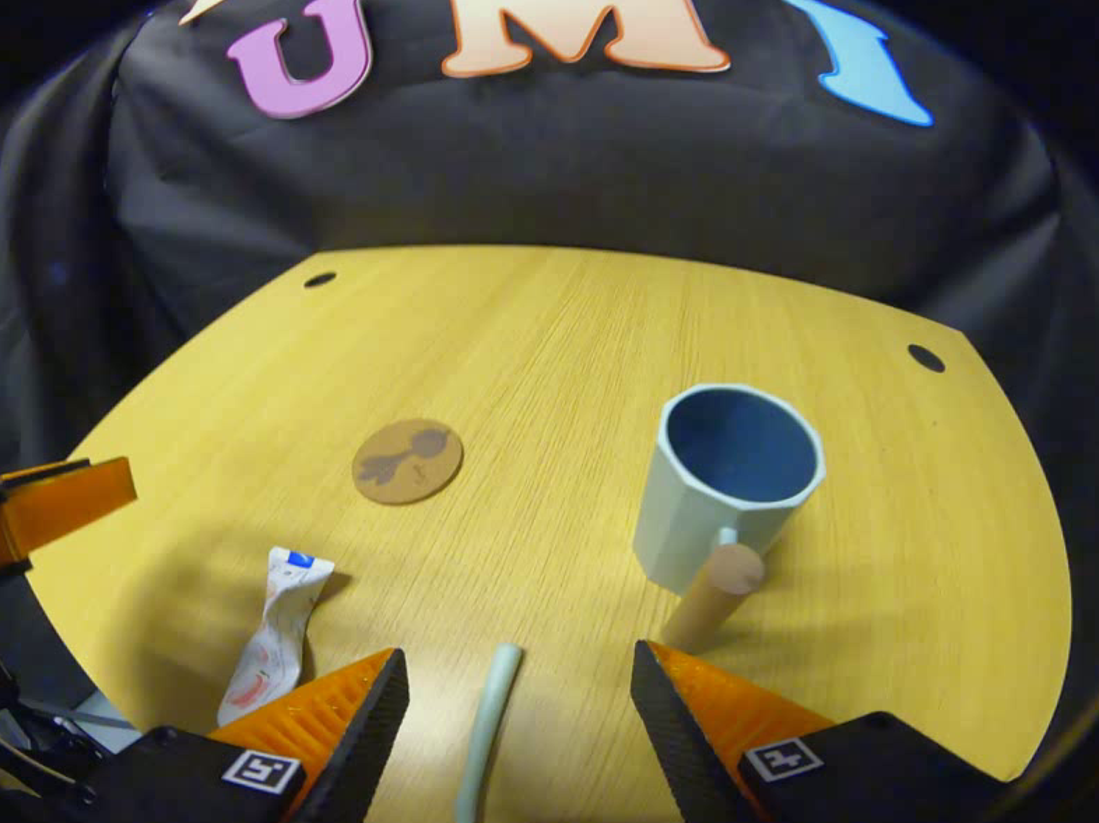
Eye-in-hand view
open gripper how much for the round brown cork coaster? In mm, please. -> 83 millimeters.
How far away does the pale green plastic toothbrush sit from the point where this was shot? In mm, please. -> 167 millimeters.
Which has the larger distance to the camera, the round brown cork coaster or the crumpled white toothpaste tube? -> The round brown cork coaster.
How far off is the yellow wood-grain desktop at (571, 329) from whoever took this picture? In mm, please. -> 415 millimeters.
